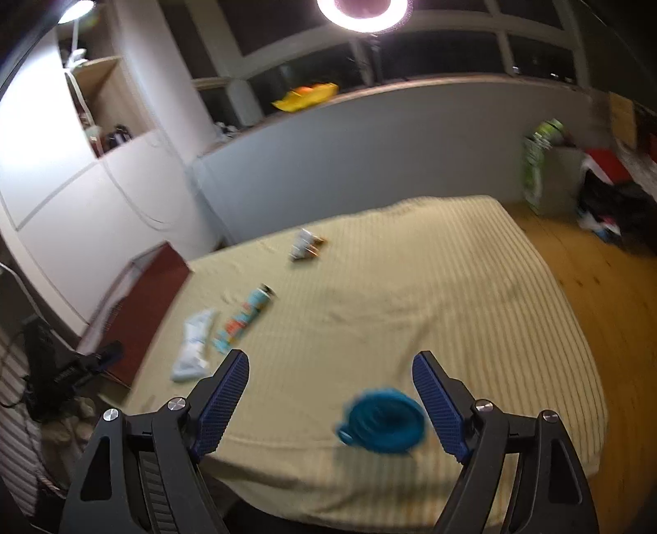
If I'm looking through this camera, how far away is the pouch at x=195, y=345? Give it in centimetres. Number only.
32.5
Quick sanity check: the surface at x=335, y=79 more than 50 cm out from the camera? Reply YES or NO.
YES
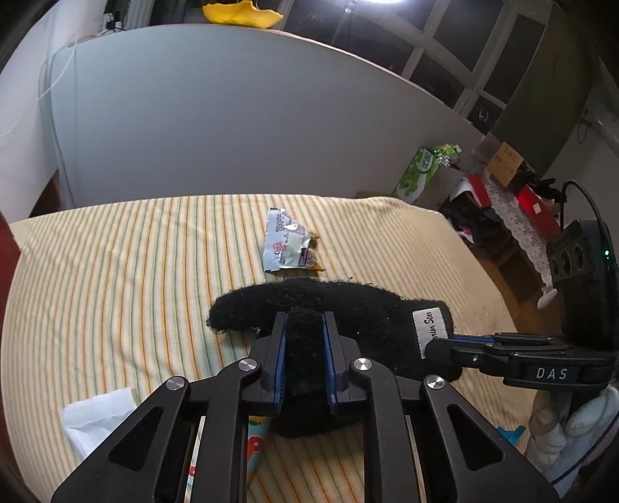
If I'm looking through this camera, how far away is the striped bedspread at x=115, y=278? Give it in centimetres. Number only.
15.0
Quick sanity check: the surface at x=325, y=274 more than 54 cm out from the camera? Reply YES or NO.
NO
